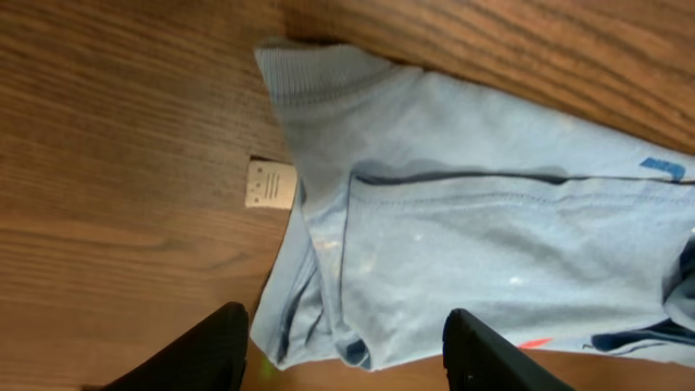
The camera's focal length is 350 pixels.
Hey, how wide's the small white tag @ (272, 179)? 0.9 inches
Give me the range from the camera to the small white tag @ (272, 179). 6.5 inches
